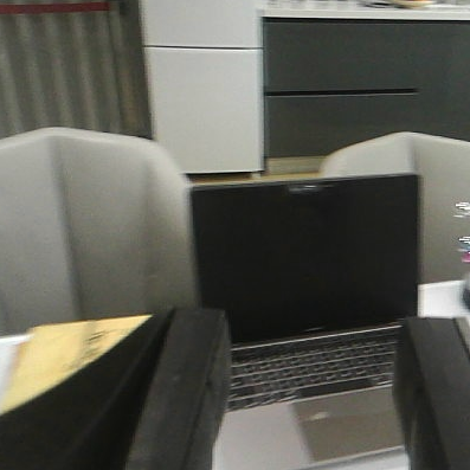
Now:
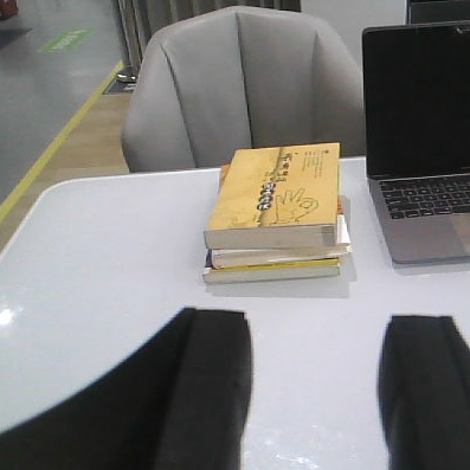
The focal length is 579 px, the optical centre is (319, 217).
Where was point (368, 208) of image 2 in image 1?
hidden
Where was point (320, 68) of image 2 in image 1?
[153, 199]
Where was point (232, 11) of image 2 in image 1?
[48, 133]
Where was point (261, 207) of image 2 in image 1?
hidden
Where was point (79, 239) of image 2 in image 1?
out of view
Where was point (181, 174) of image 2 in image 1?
out of view
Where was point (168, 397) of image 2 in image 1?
on the gripper
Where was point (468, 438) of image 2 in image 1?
on the gripper
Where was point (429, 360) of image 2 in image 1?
on the gripper
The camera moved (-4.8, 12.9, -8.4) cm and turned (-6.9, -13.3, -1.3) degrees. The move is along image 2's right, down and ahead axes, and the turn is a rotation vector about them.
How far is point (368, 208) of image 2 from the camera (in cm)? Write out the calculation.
Match in image 1: hidden, so can't triangulate
Depth by eye: about 77.7 cm
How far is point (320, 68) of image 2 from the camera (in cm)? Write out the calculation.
Match in image 1: (153, 199)
Lens distortion: small
Corrected for the turn = (153, 199) rotated by (6.9, 13.3, 1.3) degrees = (292, 128)
Shift in y = 128 - 68 = 60 px
Pixels from centre = 128 - 217 = -89 px
Depth = (focal length * move down - pixels from centre * move ahead) / shift = (579 * 12.9 - (-89) * (-8.4)) / 60 = (7469.1 - 747.6) / 60 = 6721.5 / 60 = 112.0 cm
